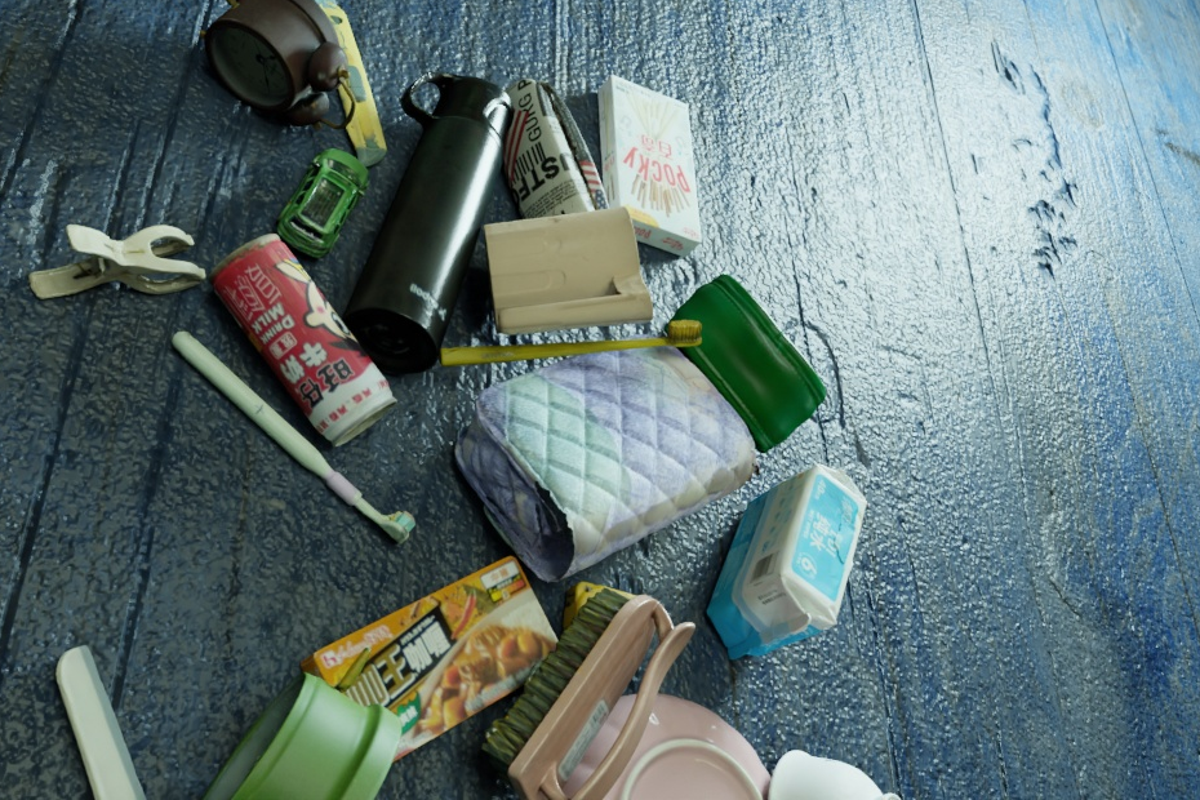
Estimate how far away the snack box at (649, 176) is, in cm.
102.8
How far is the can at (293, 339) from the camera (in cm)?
74.9
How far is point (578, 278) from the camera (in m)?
0.790
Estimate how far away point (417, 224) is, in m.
0.808
